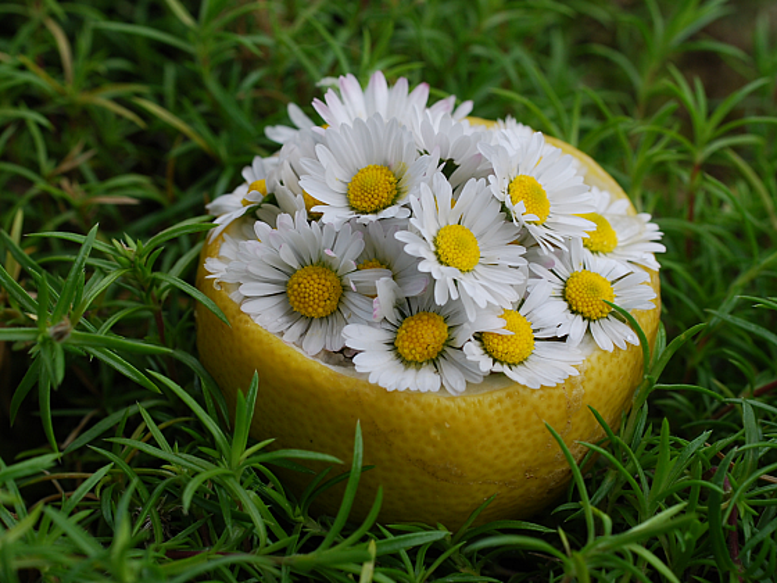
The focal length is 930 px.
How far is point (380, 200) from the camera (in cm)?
14.4
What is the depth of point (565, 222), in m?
0.146
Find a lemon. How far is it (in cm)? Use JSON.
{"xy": [422, 428], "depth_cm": 13.6}
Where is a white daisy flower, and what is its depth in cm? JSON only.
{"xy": [304, 282], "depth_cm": 14.2}
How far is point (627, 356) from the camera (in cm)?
14.7
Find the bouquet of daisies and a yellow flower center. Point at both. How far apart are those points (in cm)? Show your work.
Bouquet of daisies: pixel (430, 243), depth ≈ 13.7 cm
Yellow flower center: pixel (314, 292), depth ≈ 14.2 cm
Gap across the image ≈ 1.9 cm
Depth gap = 14.2 − 13.7 = 0.5 cm
Straight-line distance = √(gap across the image² + depth gap²) = √(1.9² + 0.5²) = 2.0 cm
